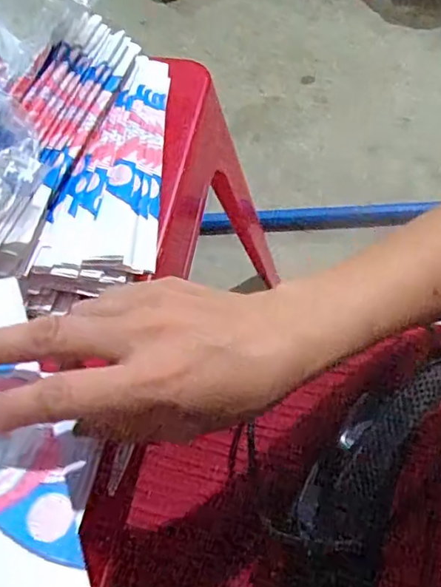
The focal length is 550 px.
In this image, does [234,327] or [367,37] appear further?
[367,37]

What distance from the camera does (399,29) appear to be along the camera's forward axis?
118.1 centimetres

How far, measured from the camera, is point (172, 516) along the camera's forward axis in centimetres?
51.1

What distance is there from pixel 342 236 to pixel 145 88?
583 mm

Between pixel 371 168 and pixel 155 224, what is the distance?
2.362 feet

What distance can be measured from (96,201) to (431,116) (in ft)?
2.928

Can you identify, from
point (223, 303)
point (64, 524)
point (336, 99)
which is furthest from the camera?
point (336, 99)

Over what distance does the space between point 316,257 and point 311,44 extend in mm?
583

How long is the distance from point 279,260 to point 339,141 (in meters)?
0.300

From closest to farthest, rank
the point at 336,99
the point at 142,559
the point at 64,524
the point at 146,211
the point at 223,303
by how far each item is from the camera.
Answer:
the point at 64,524, the point at 223,303, the point at 146,211, the point at 142,559, the point at 336,99

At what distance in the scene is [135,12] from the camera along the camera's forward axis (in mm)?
1314

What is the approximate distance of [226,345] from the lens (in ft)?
0.871

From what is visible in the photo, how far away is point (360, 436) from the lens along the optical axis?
379 millimetres

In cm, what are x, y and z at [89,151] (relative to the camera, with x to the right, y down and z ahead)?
(-9.5, -10.4, 39.3)

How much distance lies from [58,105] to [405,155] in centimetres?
80.6

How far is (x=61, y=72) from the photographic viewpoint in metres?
0.383

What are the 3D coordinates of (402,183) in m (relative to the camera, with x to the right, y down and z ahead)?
(0.340, -0.205, 0.978)

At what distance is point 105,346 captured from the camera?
0.257m

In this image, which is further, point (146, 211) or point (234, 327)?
point (146, 211)

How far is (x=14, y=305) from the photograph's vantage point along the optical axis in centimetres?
31.5

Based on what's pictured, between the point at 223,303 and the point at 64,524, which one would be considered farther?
the point at 223,303

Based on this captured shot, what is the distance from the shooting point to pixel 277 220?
95.7 cm

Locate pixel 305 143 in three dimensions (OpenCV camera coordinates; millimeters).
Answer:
(173, -305, 1066)
